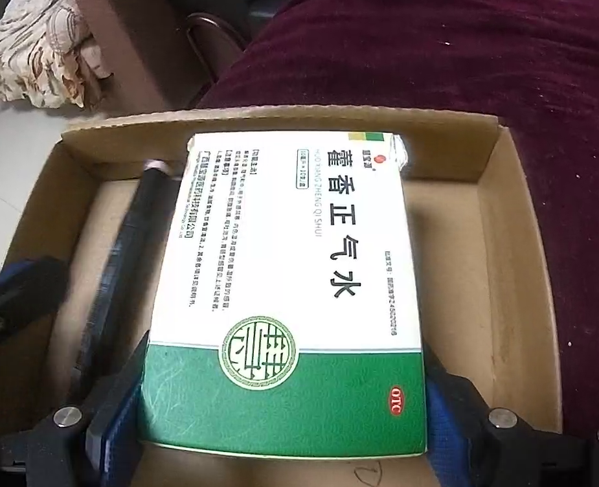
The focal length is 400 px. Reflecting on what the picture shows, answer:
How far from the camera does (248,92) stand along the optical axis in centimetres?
21.4

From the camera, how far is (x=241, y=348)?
91mm

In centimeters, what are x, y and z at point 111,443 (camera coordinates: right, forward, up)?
(-3.7, 6.6, -4.1)

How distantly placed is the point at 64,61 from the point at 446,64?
1446 millimetres

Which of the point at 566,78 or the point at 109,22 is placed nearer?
the point at 566,78

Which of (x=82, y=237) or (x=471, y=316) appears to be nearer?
(x=471, y=316)

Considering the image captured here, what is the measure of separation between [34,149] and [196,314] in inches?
77.82

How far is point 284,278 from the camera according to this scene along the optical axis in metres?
0.10

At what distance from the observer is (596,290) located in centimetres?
13.2

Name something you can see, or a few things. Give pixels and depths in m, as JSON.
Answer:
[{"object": "big brown cardboard box", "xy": [515, 239], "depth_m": 0.127}]

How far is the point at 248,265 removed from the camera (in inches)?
3.97

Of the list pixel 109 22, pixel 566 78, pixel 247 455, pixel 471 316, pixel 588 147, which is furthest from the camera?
pixel 109 22

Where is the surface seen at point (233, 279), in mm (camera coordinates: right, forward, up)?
(-17, 99, -9)

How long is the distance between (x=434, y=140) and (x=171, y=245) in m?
0.10

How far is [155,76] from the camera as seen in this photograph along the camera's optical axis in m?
1.13

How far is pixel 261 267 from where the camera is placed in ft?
0.33

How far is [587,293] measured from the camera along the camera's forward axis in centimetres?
13.3

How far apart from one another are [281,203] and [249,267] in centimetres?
2.1
